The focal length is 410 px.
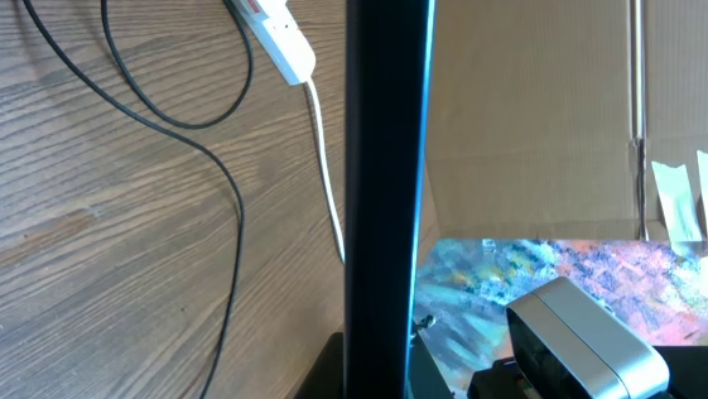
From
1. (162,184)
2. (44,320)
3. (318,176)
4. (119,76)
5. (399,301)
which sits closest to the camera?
(399,301)

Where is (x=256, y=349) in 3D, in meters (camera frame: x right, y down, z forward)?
(-0.123, 0.189, 0.516)

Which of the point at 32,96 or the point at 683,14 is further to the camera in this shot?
the point at 683,14

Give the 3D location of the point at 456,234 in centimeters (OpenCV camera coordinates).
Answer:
(26.3, 8.9, 105.2)

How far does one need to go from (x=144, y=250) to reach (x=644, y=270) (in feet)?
3.25

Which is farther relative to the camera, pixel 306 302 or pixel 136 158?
pixel 306 302

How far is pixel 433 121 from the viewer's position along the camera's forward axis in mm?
964

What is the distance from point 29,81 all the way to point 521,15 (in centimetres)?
80.1

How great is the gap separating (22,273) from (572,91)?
2.931ft

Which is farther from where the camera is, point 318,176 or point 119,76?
point 318,176

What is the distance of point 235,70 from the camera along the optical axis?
51.0cm

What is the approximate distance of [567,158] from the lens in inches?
33.89

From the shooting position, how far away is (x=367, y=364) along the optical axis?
64mm

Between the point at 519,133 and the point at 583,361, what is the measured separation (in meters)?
0.85

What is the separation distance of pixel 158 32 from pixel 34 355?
0.32 meters

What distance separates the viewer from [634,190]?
827 mm

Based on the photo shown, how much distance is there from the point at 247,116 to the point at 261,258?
0.597ft

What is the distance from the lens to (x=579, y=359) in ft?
0.37

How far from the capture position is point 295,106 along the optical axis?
1.984 feet

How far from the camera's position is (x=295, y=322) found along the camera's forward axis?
0.58 m

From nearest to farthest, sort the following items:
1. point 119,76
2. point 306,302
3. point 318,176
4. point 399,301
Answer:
point 399,301, point 119,76, point 306,302, point 318,176

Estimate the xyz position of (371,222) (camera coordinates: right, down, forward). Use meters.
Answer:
(0.002, 0.003, 0.058)

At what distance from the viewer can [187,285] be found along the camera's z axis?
0.44 metres
